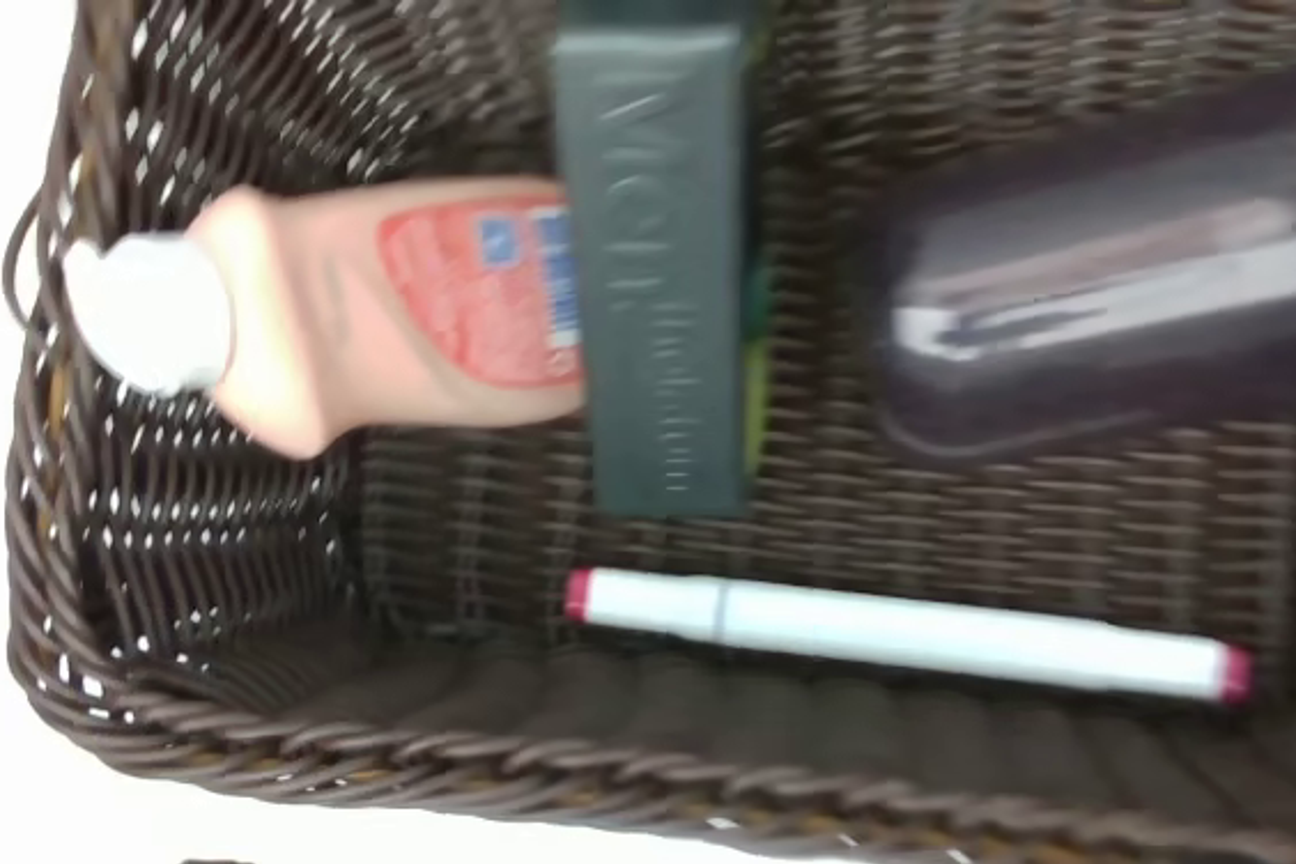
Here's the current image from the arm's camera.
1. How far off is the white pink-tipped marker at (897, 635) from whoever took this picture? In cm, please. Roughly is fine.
32 centimetres.
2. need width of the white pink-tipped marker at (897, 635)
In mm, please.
15 millimetres.
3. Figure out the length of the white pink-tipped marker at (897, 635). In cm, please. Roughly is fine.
16 centimetres.
